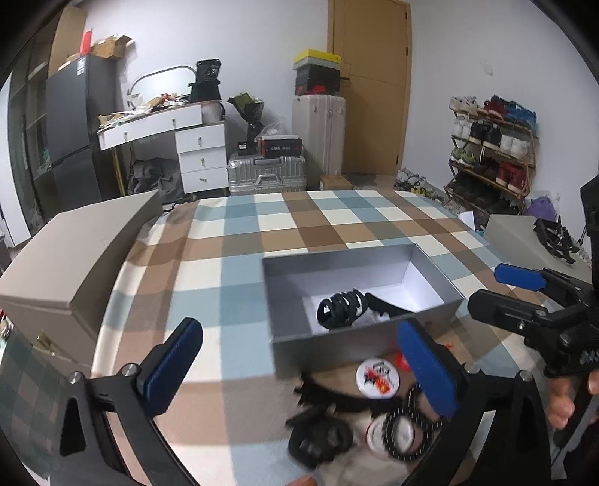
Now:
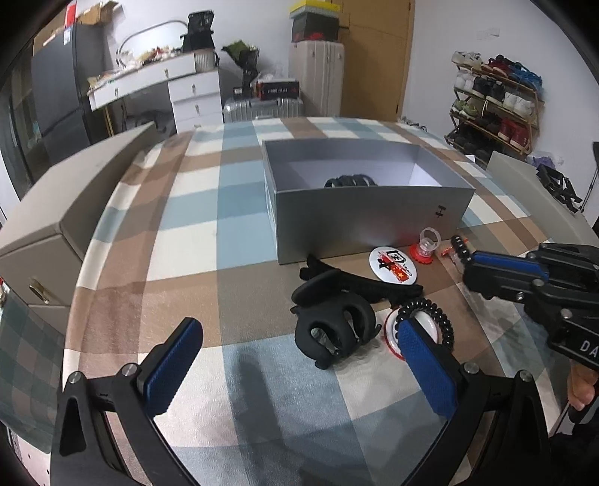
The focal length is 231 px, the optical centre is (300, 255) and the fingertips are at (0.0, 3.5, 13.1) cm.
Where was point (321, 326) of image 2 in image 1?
[309, 440]
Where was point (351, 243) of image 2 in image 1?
[342, 360]
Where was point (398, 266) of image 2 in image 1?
[382, 379]
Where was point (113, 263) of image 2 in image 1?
[124, 357]
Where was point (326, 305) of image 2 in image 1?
[313, 427]
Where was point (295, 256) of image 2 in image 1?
[290, 371]
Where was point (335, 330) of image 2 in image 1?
[319, 447]
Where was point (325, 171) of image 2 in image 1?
[321, 279]
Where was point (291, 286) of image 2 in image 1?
[286, 401]
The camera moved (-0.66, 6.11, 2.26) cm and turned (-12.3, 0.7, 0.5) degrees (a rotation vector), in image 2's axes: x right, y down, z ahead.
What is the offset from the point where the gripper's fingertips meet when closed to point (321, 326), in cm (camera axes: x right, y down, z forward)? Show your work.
Match in image 1: (309, 440)
Lens distortion: too large to triangulate
Estimated depth ≈ 12.0 cm
Right of the camera ≈ 1.2 cm
Down from the camera ≈ 3.8 cm
From the fingertips = (right, down, depth) - fingertips = (1.2, 3.8, 12.0) - (0.0, 3.5, 13.1) = (1.2, 0.3, -1.1) cm
Between the fingers? yes
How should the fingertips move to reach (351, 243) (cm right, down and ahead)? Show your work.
Match in image 1: (342, 360)
Lens distortion: too large to triangulate
Estimated depth ≈ 17.6 cm
Right of the camera = (x - centre x) × depth / focal length = (351 - 300) × 17.6 / 231 = 3.9 cm
Down from the camera = (y - centre y) × depth / focal length = (243 - 255) × 17.6 / 231 = -0.9 cm
From the fingertips = (right, down, depth) - fingertips = (3.9, -0.9, 17.6) - (0.0, 3.5, 13.1) = (3.9, -4.4, 4.5) cm
Between the fingers? no
